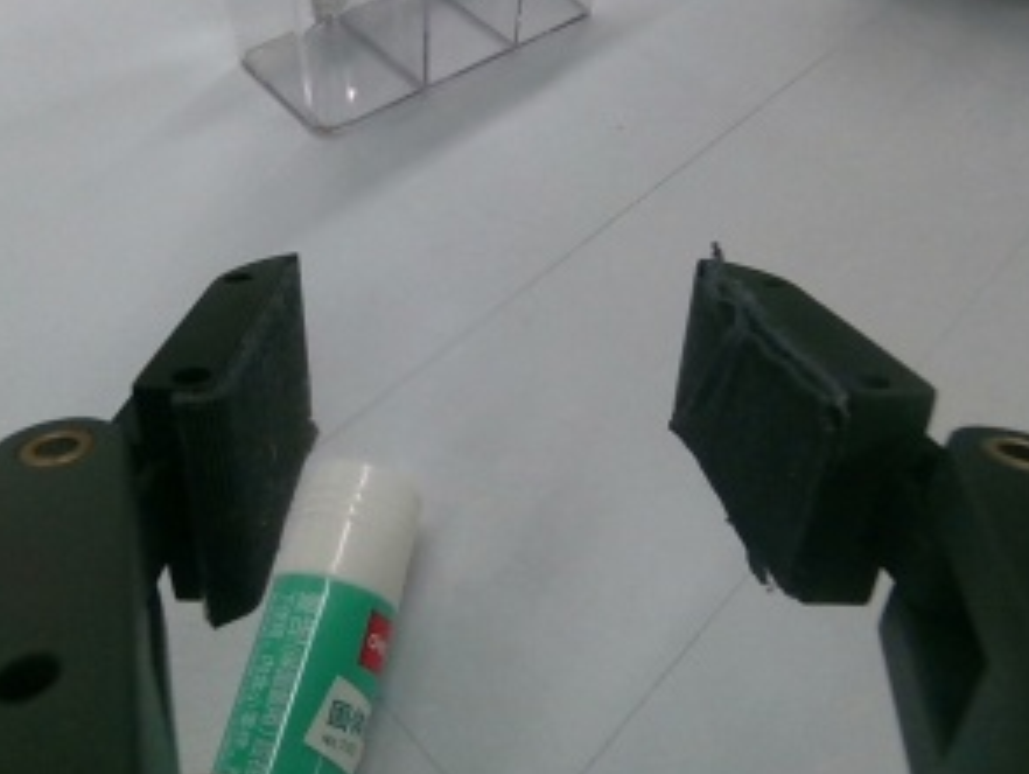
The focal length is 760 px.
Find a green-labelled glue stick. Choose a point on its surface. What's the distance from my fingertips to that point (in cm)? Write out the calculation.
Where the fingertips would meet: at (477, 355), depth ≈ 10.8 cm
Green-labelled glue stick: at (327, 653), depth ≈ 13.6 cm
Ahead = object depth - fingertip depth = 13.6 - 10.8 = 2.8 cm
Right of the fingertips ≈ -2.6 cm
Down from the fingertips ≈ 5.2 cm
Straight-line distance = sqrt(ahead^2 + right^2 + down^2) = sqrt(2.8^2 + (-2.6)^2 + 5.2^2) = 6.5 cm
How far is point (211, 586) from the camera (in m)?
0.085
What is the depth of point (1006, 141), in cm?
25.7
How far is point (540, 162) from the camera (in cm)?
24.5
